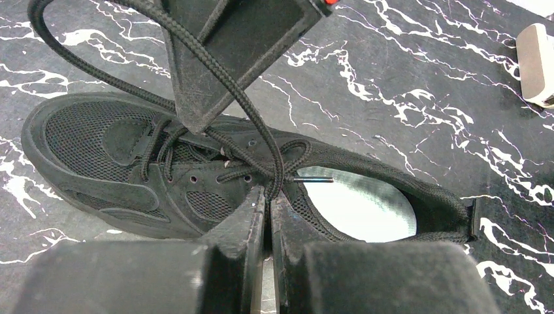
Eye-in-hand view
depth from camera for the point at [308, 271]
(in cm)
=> The depth is 3.4 cm.
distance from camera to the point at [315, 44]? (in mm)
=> I'd estimate 303 mm.
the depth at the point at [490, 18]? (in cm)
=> It's about 37.3 cm away.
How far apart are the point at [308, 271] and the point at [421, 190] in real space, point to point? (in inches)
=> Somewhere around 5.7 in.
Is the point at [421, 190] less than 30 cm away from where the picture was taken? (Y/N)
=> Y
